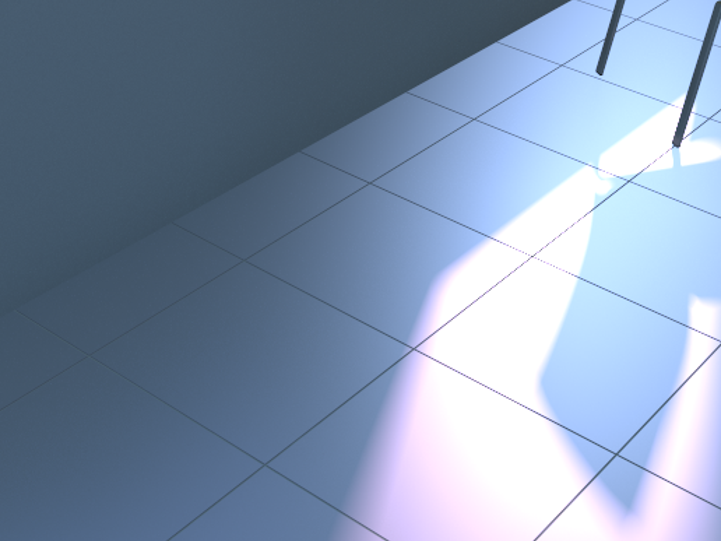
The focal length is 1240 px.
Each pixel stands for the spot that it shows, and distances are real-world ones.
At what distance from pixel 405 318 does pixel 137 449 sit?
52 cm

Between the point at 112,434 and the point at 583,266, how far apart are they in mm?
893

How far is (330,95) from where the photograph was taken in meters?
2.57

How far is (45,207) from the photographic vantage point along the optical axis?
209 cm

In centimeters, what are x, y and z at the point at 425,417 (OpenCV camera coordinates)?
(10, 23, 191)

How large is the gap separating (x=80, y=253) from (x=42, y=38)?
41 centimetres

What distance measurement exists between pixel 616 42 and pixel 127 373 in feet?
5.25

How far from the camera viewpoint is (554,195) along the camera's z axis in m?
2.44

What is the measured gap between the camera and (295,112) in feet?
8.21

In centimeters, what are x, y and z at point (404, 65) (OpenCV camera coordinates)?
(10, -45, 274)

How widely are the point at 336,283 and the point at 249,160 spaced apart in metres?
0.39

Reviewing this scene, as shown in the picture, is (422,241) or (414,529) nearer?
(414,529)

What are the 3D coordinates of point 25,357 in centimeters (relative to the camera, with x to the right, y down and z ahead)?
(-53, 14, 202)

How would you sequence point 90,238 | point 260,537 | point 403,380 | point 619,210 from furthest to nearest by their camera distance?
point 619,210 → point 90,238 → point 403,380 → point 260,537

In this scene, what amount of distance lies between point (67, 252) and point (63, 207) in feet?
0.29

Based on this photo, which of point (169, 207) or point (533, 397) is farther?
point (169, 207)

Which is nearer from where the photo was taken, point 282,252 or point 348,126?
point 282,252

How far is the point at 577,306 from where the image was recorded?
2.14 m

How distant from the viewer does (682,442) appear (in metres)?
1.86

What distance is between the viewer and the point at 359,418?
1.90 m

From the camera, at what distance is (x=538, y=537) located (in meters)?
1.71

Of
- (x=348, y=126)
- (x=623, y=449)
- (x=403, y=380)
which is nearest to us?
(x=623, y=449)

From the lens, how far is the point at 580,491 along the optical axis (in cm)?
178
